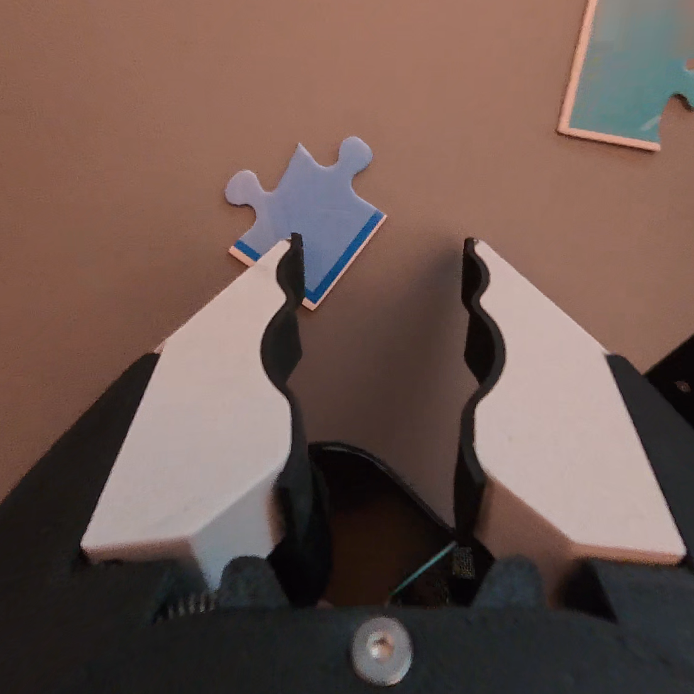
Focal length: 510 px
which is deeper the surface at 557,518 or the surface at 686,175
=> the surface at 686,175
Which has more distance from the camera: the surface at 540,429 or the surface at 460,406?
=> the surface at 460,406
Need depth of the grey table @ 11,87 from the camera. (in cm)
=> 14.0 centimetres
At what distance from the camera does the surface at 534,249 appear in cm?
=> 15.5 centimetres
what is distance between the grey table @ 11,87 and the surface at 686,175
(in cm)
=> 19.9 centimetres
